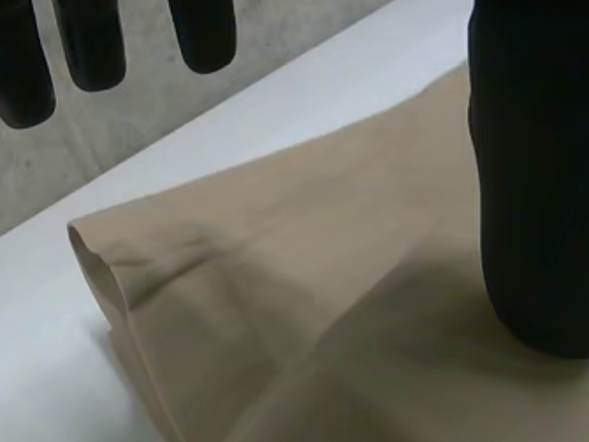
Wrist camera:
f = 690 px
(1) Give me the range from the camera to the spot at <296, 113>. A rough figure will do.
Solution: 58cm.
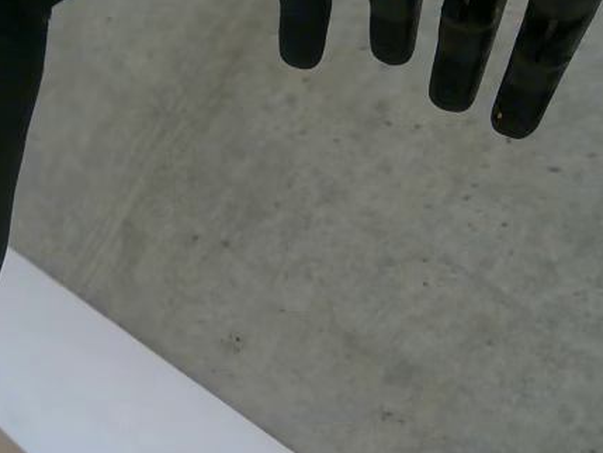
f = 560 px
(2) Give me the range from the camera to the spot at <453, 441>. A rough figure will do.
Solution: 64cm.
